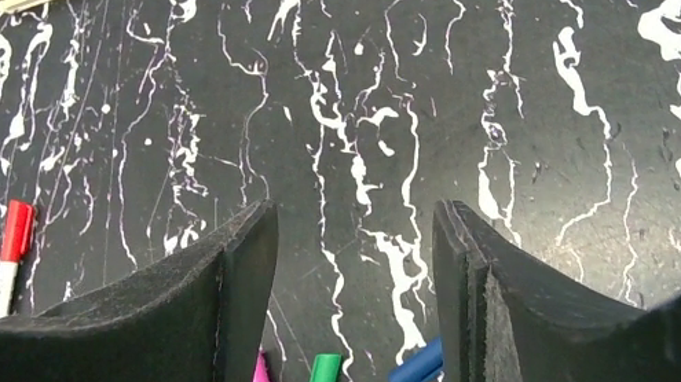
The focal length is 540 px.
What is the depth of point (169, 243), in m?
0.333
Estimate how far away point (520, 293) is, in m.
0.080
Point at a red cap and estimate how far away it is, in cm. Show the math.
Pixel: (19, 213)
Edges: (12, 262), (22, 202)
Span in pixels = √((22 - 12)² + (262 - 202)²) = 61 px
True span ≈ 4.0 cm
Distance from the camera = focal length · true span / span in pixels = 540 · 4.0 / 61 = 35.4 cm
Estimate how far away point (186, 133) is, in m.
0.352
